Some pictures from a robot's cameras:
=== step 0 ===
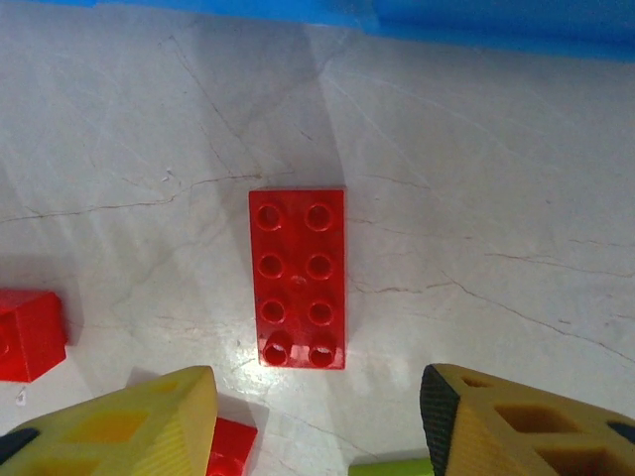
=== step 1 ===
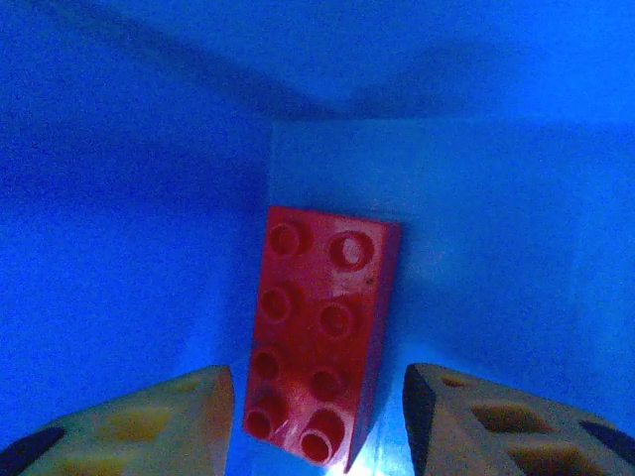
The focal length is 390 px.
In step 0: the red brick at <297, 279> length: 0.06 metres
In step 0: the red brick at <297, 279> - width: 0.03 metres
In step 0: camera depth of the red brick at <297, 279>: 0.13 metres
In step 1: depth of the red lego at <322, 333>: 0.09 metres
